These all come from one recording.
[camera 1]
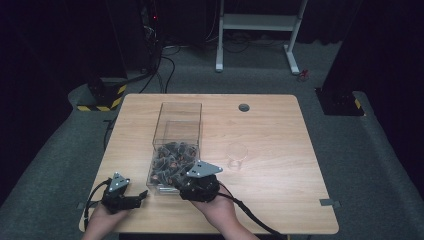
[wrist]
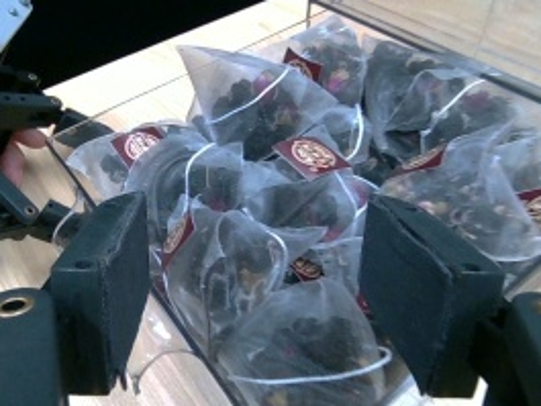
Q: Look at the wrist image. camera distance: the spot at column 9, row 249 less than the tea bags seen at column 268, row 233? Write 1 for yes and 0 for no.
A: 0
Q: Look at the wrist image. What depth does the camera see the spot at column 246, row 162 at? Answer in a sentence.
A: Relative to the camera, the spot at column 246, row 162 sits at a depth of 15.4 cm.
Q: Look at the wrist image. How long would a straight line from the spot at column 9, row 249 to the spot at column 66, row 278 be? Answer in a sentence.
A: The estimated distance from the spot at column 66, row 278 to the spot at column 9, row 249 is 21.7 cm.
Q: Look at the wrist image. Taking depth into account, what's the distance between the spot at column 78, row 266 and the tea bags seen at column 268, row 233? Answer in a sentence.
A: The real-world distance between the spot at column 78, row 266 and the tea bags seen at column 268, row 233 is approximately 6.9 cm.
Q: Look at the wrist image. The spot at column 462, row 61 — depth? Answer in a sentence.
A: From the lens, the spot at column 462, row 61 is about 17.6 cm away.
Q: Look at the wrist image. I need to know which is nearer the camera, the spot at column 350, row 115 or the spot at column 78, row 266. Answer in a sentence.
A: Between the spot at column 350, row 115 and the spot at column 78, row 266, the one closer to the camera is the spot at column 78, row 266.
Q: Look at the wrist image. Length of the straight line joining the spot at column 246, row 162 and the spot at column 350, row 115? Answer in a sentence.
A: The spot at column 246, row 162 and the spot at column 350, row 115 are 4.8 cm apart.
